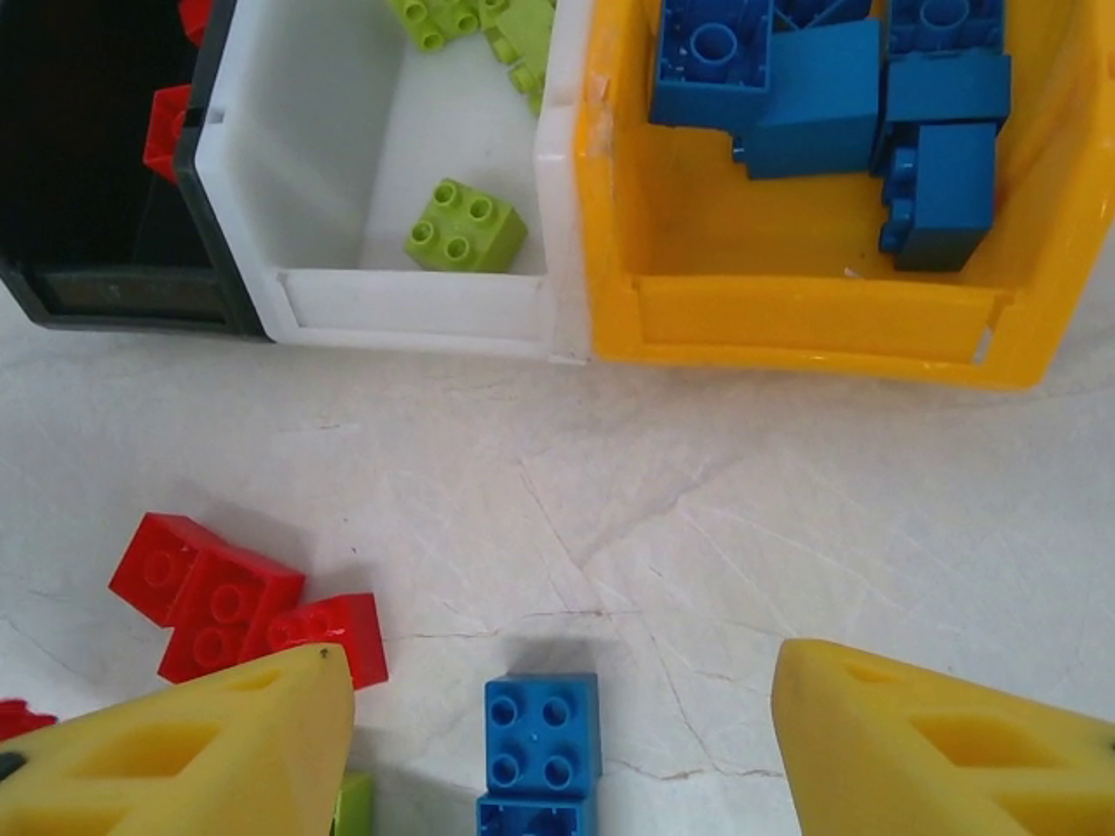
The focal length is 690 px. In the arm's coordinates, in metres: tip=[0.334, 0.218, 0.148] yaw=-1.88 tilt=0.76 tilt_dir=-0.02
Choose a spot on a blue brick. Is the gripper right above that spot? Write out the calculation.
Blue brick: at (715, 42)
Going straight down, the gripper lands at: (669, 636)
Gap right in the picture ≈ 0.028 m
Gap up in the picture ≈ 0.164 m
Picture right, in the arm's axes = (cos(yaw), sin(yaw)) = (cos(-1.88), sin(-1.88)) = (-0.304, -0.953)
Picture up, in the arm's axes = (-sin(yaw), cos(yaw)) = (0.953, -0.304)
Move = gap right × picture right + gap up × picture up = 0.028 × (-0.304, -0.953) + 0.164 × (0.953, -0.304) = (0.148, -0.077) m
Goal = tip + move = (0.334, 0.218) + (0.148, -0.077) = (0.482, 0.141) m
Distance to move = √(0.148² + (-0.077)²) = 0.167 m
Lined up (within 0.02 m)? 0.167 ≥ 0.02, so no
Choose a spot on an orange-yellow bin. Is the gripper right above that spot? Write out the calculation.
Orange-yellow bin: at (680, 253)
Going straight down, the gripper lands at: (669, 636)
Gap right in the picture ≈ 0.011 m
Gap up in the picture ≈ 0.127 m
Picture right, in the arm's axes = (cos(yaw), sin(yaw)) = (cos(-1.88), sin(-1.88)) = (-0.304, -0.953)
Picture up, in the arm's axes = (-sin(yaw), cos(yaw)) = (0.953, -0.304)
Move = gap right × picture right + gap up × picture up = 0.011 × (-0.304, -0.953) + 0.127 × (0.953, -0.304) = (0.118, -0.049) m
Goal = tip + move = (0.334, 0.218) + (0.118, -0.049) = (0.452, 0.169) m
Distance to move = √(0.118² + (-0.049)²) = 0.128 m
Lined up (within 0.02 m)? 0.128 ≥ 0.02, so no
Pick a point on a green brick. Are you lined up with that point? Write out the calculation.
Green brick: at (471, 230)
Going straight down, the gripper lands at: (669, 636)
Gap right in the picture ≈ -0.059 m
Gap up in the picture ≈ 0.138 m
Picture right, in the arm's axes = (cos(yaw), sin(yaw)) = (cos(-1.88), sin(-1.88)) = (-0.304, -0.953)
Picture up, in the arm's axes = (-sin(yaw), cos(yaw)) = (0.953, -0.304)
Move = gap right × picture right + gap up × picture up = -0.059 × (-0.304, -0.953) + 0.138 × (0.953, -0.304) = (0.149, 0.014) m
Goal = tip + move = (0.334, 0.218) + (0.149, 0.014) = (0.483, 0.232) m
Distance to move = √(0.149² + 0.014²) = 0.150 m
Lined up (within 0.02 m)? 0.150 ≥ 0.02, so no
